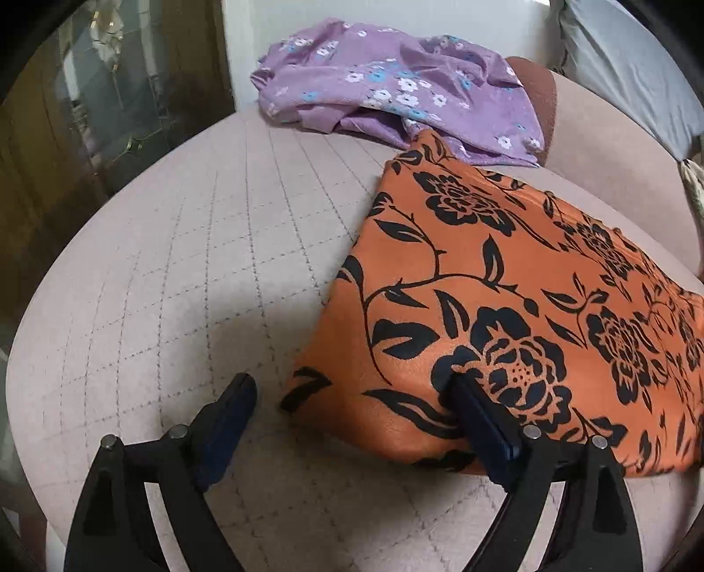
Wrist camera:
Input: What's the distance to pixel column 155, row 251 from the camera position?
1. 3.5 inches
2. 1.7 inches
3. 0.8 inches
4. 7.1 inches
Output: 4.
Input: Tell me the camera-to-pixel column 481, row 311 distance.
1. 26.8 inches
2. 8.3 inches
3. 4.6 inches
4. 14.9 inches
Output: 3.
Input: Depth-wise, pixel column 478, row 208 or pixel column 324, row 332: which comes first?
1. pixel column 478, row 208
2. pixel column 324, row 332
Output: 2.
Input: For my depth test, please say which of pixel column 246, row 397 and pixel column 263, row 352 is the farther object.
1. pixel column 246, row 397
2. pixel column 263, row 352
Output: 2.
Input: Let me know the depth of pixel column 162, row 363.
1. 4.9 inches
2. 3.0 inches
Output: 1.
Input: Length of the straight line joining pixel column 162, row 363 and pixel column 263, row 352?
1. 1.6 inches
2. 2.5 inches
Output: 2.
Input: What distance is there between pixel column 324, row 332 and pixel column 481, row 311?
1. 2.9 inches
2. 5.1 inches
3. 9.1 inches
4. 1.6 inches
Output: 1.
